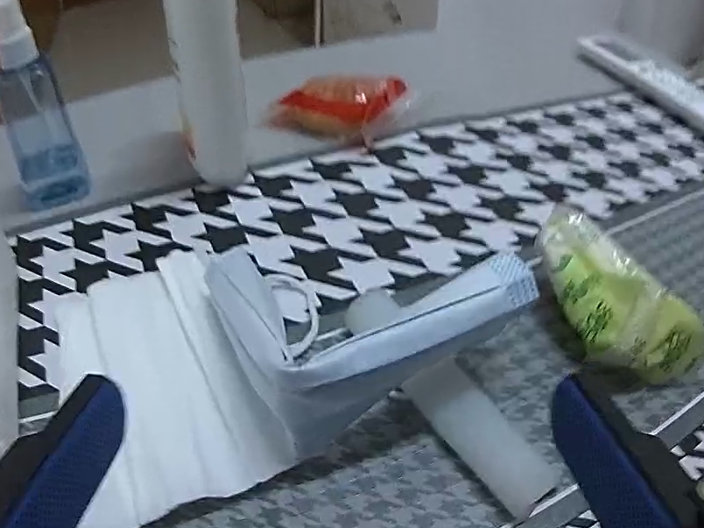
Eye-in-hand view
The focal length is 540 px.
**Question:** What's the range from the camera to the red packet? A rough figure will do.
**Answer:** 332 mm

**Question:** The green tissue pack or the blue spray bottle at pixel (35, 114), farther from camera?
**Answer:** The blue spray bottle

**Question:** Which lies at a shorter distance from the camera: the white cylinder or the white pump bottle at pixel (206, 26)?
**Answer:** The white cylinder

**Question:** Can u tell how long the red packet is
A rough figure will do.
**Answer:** 77 mm

